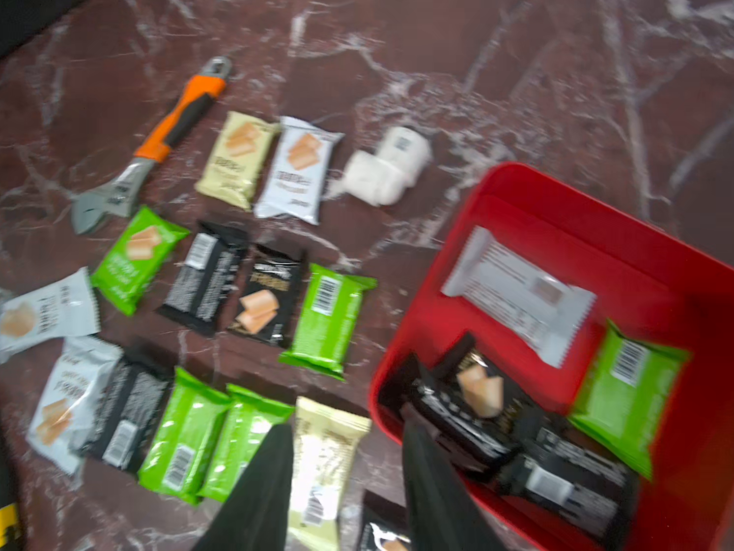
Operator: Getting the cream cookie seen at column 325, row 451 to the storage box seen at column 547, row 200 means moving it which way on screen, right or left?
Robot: right
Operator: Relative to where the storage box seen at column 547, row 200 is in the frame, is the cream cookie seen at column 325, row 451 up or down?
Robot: down
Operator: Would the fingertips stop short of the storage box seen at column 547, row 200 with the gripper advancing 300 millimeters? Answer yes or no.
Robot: no
